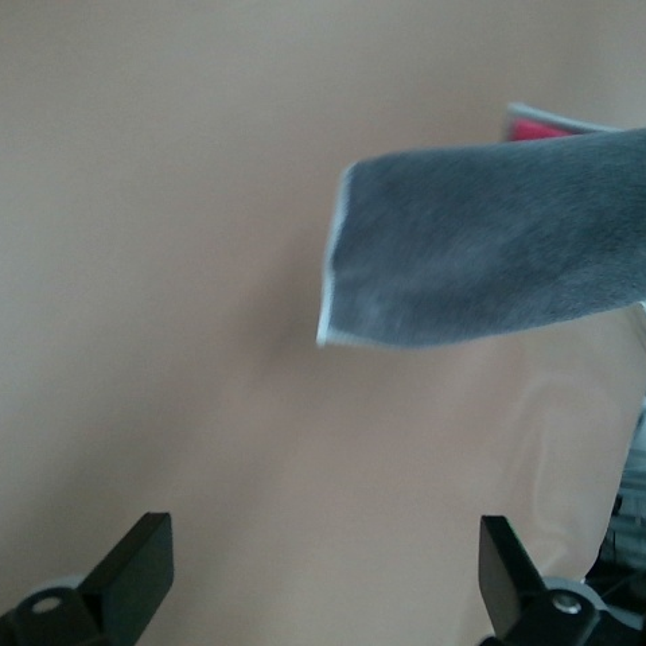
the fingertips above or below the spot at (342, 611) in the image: above
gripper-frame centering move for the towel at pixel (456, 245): right 5.7 cm and up 9.4 cm
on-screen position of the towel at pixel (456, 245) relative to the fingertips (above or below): above
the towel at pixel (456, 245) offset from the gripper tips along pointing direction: 9.7 cm
